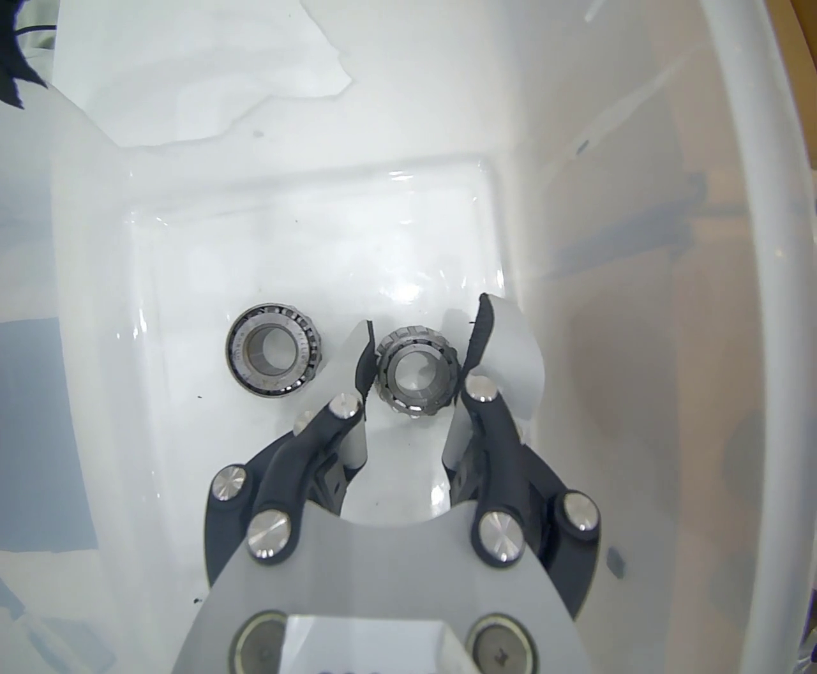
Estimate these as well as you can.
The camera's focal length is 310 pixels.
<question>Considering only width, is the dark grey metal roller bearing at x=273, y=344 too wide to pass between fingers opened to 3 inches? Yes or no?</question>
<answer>No</answer>
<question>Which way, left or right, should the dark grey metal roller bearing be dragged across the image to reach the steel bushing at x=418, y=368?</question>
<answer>Right</answer>
